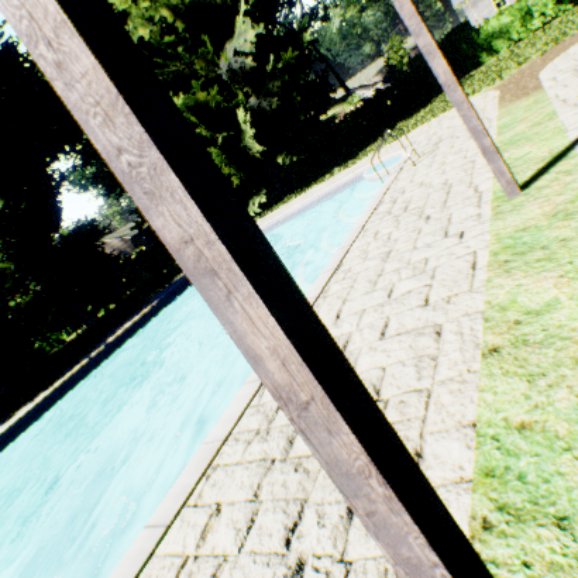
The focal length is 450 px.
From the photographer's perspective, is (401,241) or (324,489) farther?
(401,241)

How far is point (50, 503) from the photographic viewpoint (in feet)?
40.1

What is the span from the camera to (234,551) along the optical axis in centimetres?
304

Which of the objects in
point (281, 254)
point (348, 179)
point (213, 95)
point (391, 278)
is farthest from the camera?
point (213, 95)

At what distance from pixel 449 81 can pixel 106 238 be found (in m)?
68.6

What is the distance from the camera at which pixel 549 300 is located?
3.26m

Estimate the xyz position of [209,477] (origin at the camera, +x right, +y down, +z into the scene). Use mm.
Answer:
(-668, 1520, 3971)

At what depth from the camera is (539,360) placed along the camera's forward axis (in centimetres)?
285

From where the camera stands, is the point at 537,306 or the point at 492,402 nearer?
the point at 492,402

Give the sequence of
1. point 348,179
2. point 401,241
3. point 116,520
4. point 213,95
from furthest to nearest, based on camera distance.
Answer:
point 213,95, point 348,179, point 116,520, point 401,241

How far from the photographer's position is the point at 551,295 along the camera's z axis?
3.30 meters

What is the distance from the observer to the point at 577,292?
316 cm

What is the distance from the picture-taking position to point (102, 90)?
3.16 feet

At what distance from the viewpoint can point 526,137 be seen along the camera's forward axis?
6978mm

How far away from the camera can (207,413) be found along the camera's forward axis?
11.7 m

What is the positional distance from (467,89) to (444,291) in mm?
16224

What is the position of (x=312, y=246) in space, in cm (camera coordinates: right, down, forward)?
(89, -179, 1760)

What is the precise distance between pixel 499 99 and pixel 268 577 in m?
12.2

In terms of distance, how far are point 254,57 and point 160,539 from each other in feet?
70.9

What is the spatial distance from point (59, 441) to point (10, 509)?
5.83 ft

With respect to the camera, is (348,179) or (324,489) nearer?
(324,489)

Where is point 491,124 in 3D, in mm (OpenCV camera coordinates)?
(4261, -3505, 9258)

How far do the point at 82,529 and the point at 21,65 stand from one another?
38279 millimetres
